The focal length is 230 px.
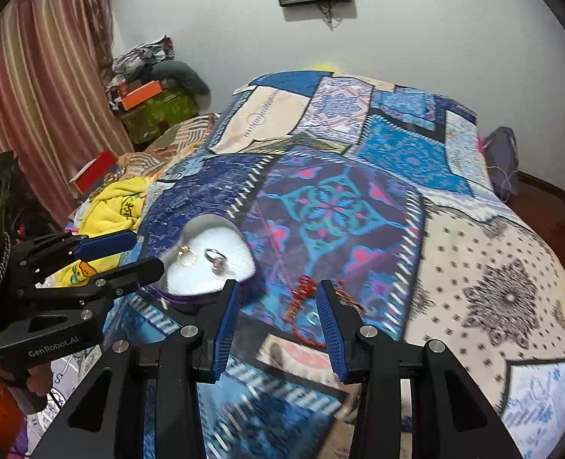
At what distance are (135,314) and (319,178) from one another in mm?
262

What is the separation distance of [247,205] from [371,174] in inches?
6.52

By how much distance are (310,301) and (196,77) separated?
173.4cm

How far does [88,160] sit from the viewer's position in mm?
1290

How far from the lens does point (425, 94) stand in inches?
20.73

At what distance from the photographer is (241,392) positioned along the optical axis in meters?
0.148

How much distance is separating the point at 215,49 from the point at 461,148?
1581 mm

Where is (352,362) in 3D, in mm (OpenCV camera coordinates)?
(23, 44, 66)

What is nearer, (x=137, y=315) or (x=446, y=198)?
(x=137, y=315)

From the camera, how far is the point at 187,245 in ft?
0.745

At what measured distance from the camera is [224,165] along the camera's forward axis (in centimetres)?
33.1

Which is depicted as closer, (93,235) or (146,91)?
(93,235)

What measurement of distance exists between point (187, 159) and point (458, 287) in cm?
50.7

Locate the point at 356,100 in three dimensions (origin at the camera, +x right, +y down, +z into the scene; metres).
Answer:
(0.210, -0.360, 0.562)

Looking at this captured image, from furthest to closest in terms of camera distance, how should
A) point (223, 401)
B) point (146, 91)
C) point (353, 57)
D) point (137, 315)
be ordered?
point (146, 91) > point (353, 57) > point (137, 315) > point (223, 401)

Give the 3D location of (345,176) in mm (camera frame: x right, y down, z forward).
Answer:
(78, -65, 279)

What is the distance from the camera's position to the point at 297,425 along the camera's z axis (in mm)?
123

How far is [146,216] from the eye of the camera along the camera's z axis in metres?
0.339

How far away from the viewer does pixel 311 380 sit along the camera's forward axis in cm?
15.1

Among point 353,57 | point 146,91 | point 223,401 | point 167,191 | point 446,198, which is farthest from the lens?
point 146,91

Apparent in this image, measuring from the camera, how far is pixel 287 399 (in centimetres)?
14.0

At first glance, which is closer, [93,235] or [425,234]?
[425,234]

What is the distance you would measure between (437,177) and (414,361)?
1.493 ft
